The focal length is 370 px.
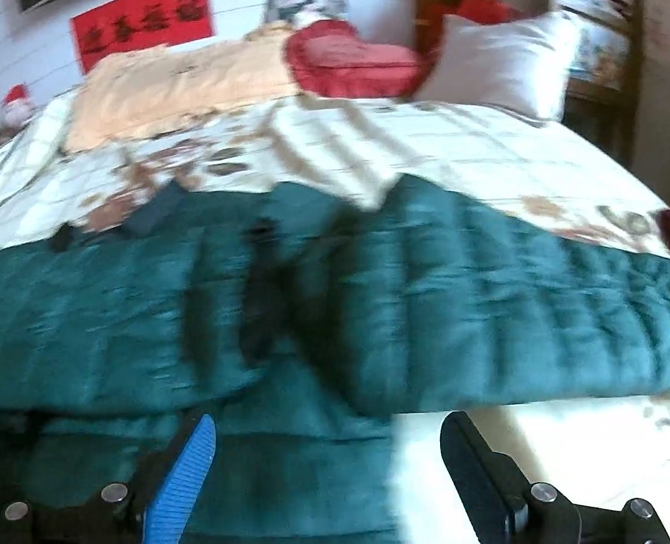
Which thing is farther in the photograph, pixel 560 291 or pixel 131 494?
pixel 560 291

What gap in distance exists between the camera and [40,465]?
0.447 feet

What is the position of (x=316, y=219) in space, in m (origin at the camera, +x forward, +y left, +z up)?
(0.270, 0.014, 0.038)

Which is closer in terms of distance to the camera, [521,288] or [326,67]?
[521,288]

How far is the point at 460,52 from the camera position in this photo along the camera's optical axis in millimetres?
762

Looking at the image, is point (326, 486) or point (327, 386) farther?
point (327, 386)

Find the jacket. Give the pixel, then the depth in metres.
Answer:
(79, 316), 0.200 metres

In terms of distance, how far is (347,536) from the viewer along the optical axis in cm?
12.0

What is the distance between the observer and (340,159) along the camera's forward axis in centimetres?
43.3

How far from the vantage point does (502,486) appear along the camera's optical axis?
0.066m

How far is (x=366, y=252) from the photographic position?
0.198m

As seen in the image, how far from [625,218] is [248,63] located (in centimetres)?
90.5

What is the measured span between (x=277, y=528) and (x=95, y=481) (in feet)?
0.323

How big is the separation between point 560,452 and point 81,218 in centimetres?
55.0

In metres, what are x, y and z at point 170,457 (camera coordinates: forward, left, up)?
(0.077, 0.041, -0.045)

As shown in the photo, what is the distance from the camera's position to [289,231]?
0.854 ft

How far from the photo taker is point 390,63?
32.38 inches

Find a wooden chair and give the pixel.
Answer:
(601, 52)

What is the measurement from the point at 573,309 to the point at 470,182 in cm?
23.2
